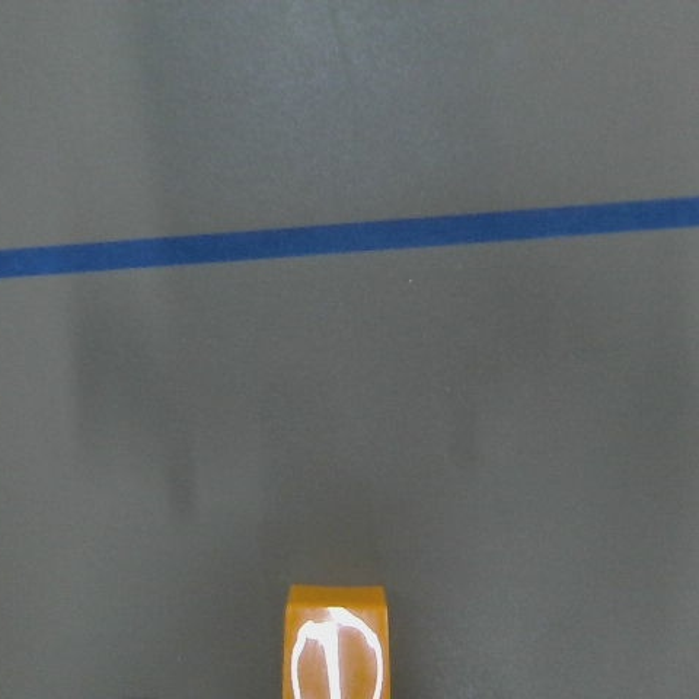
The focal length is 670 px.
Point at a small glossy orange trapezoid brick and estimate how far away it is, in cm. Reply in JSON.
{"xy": [335, 625], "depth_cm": 19.9}
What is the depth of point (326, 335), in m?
0.227
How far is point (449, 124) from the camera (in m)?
0.227
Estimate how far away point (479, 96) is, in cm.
22.7
